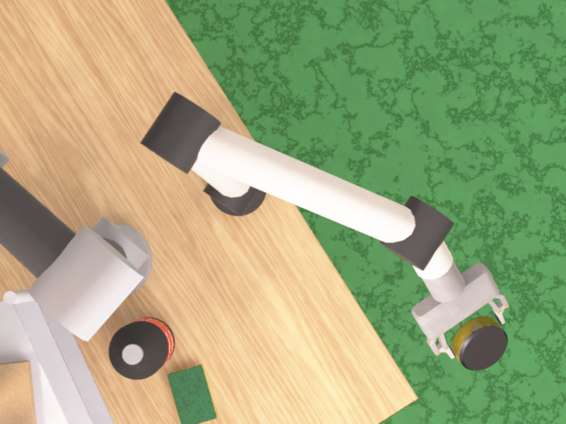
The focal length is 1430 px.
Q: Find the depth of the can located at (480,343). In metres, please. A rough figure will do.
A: 2.2 metres.
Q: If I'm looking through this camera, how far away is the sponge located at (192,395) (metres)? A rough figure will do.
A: 2.4 metres.
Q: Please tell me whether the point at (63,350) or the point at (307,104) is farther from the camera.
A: The point at (307,104).
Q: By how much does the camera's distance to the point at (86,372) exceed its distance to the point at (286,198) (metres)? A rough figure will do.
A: 0.5 metres.
